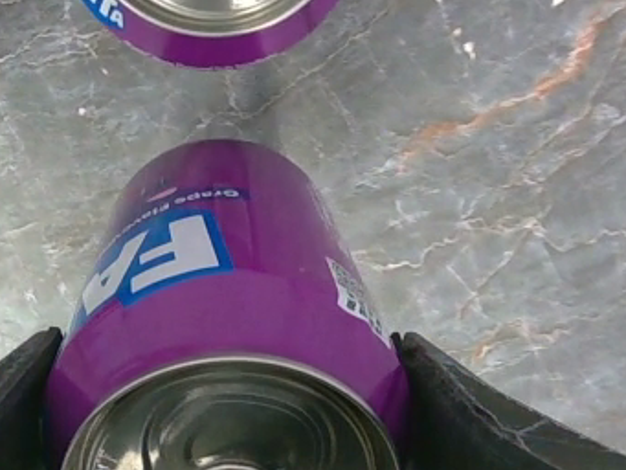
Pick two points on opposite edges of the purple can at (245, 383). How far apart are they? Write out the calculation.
True size ≈ 5.8 cm
Edge pixels: (51, 374), (407, 392)
Size in pixels = √((407 - 51)² + (392 - 374)²) = 356 px
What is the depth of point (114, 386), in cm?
10.4
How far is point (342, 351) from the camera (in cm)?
10.8
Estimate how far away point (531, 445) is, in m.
0.090
